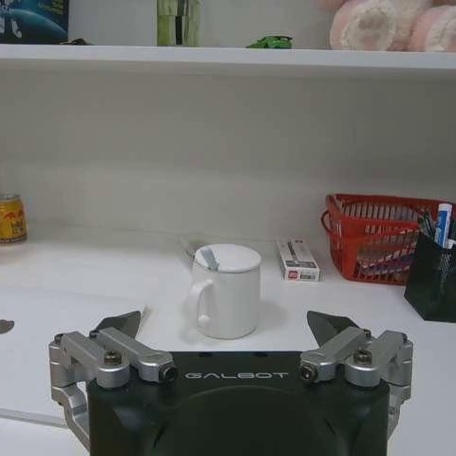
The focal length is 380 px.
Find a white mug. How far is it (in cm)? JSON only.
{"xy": [224, 294], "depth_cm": 44.7}
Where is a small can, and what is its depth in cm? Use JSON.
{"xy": [5, 206], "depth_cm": 70.3}
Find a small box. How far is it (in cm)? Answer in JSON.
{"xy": [297, 263], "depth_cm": 64.2}
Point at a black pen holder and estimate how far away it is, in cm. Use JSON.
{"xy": [447, 282], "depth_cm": 50.7}
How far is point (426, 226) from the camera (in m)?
0.54
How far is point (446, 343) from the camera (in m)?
0.48
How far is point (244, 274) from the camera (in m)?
0.45
